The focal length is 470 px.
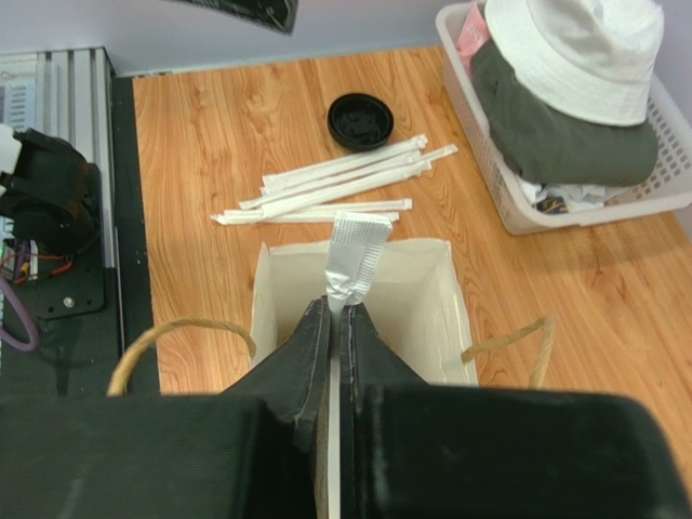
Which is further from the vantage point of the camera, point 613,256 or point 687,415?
point 613,256

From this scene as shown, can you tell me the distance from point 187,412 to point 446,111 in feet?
2.349

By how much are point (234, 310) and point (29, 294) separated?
225mm

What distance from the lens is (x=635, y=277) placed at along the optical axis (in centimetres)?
60.9

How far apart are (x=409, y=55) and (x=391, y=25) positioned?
0.061 m

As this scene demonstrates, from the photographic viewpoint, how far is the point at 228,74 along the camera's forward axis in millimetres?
678

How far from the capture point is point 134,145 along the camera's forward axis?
61.5 centimetres

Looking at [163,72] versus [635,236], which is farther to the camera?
[163,72]

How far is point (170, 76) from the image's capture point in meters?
0.666

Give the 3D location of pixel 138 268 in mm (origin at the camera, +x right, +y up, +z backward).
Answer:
(-245, -11, -544)

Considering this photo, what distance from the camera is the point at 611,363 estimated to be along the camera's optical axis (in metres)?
0.557

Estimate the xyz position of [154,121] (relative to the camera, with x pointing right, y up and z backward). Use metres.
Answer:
(-0.264, 0.189, -0.629)

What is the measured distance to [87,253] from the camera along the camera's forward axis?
0.527 metres

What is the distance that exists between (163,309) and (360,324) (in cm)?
45.8

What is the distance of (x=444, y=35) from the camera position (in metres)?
0.612

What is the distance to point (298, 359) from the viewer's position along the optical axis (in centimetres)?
9.6

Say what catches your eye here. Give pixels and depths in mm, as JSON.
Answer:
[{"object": "bag", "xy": [430, 293], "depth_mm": 323}, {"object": "loose black disc", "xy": [362, 120], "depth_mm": 652}, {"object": "white wrapped straw", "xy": [356, 252], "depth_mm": 129}]

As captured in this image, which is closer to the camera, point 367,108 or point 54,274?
point 54,274
